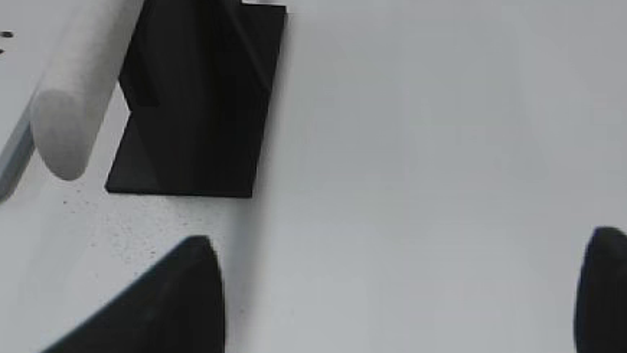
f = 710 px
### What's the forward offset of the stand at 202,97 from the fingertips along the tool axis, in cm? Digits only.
26.8

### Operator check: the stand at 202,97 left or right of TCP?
left

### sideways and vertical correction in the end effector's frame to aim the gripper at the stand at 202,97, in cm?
left: 10.7 and down: 6.6

